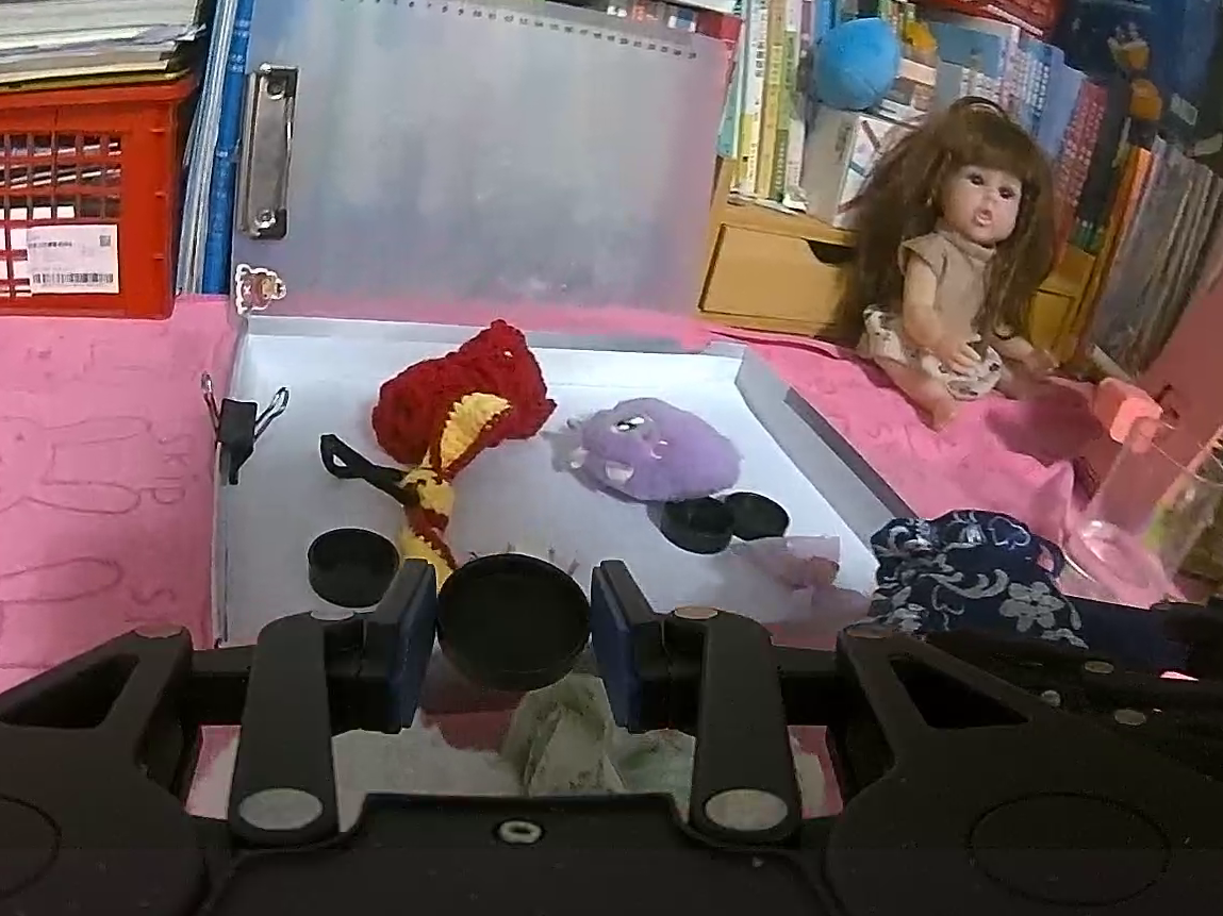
real length of the purple plush at column 642, row 449 ... 7.8 cm
deeper object, the purple plush at column 642, row 449 vs the doll at column 956, row 209 ... the doll
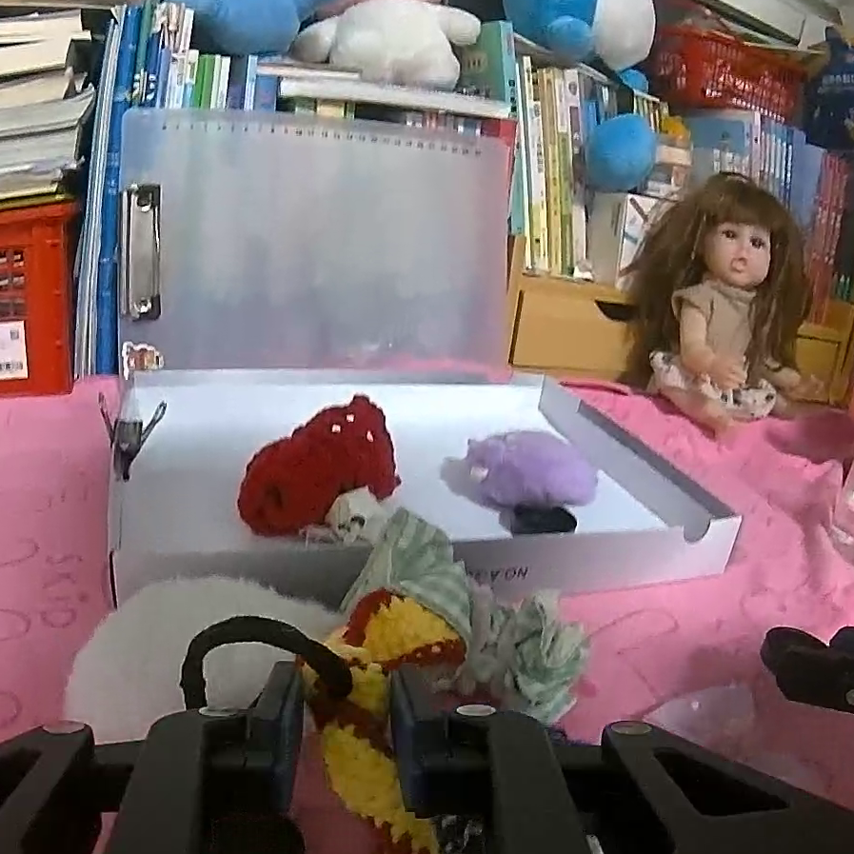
deeper object, the doll at column 722, row 283 vs the white shallow box at column 166, row 515 ... the doll
